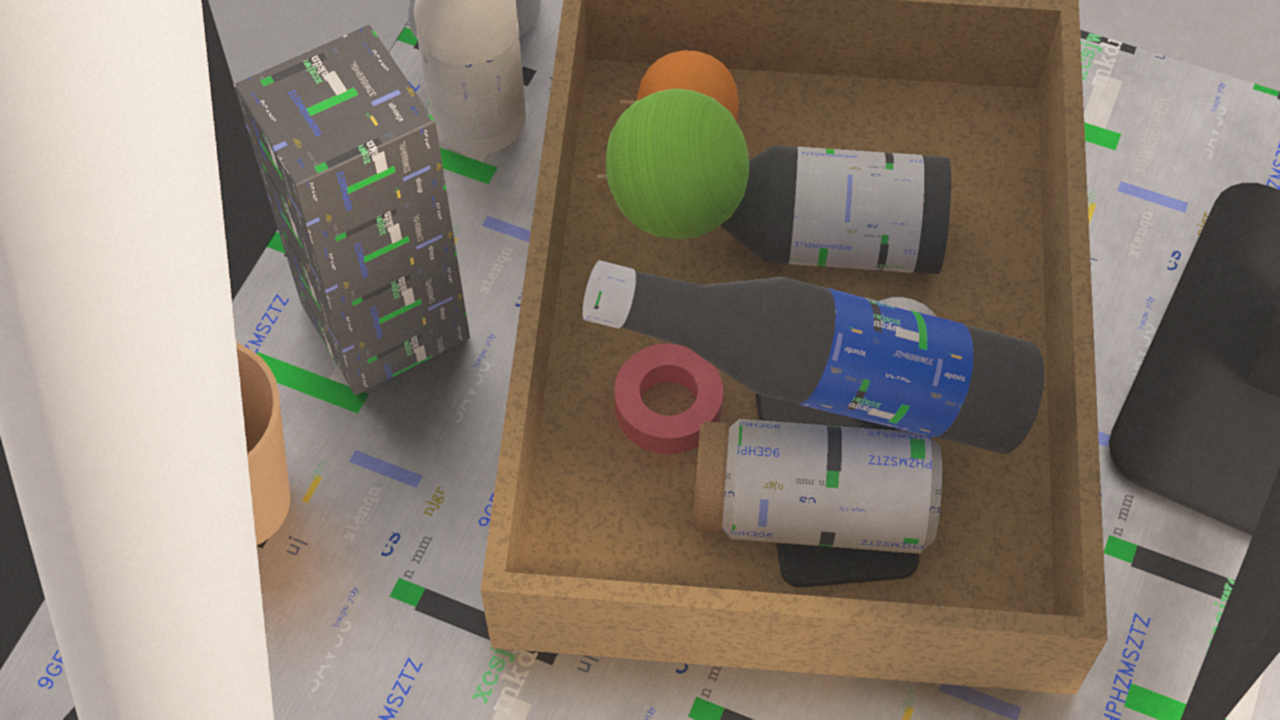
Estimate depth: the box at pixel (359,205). The depth is 35.0 inches.
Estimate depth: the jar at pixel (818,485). The depth is 36.4 inches.
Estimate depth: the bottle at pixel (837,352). The depth is 35.2 inches.
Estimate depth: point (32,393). The depth is 18.9 inches.
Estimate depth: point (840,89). The depth is 44.4 inches.
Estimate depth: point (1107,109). The depth is 44.3 inches.
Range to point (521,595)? I'd estimate 34.9 inches.
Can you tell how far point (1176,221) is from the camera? It's about 42.6 inches away.
